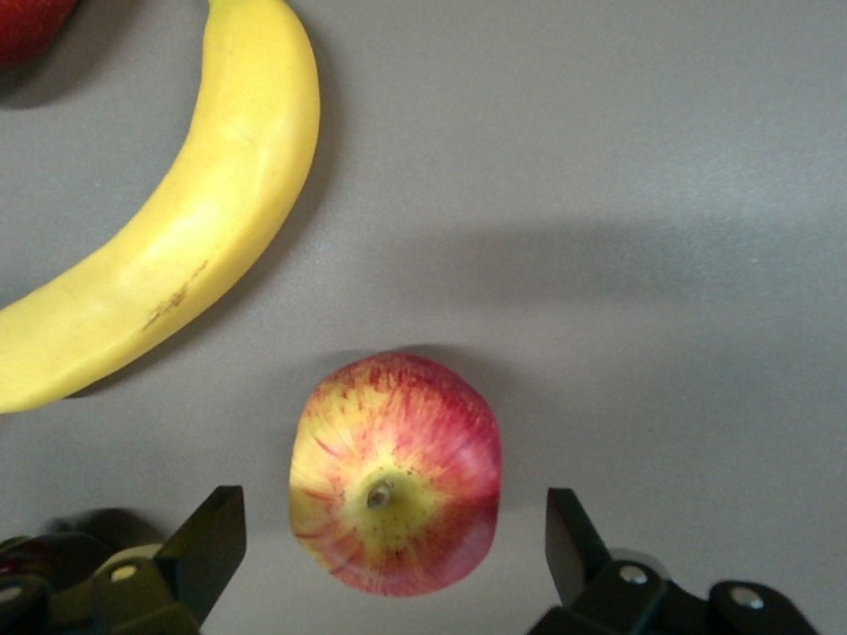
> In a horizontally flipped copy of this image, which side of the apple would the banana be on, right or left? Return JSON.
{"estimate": "right"}
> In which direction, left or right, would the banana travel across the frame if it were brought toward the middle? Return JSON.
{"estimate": "right"}
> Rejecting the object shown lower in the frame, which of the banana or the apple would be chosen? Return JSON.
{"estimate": "the banana"}
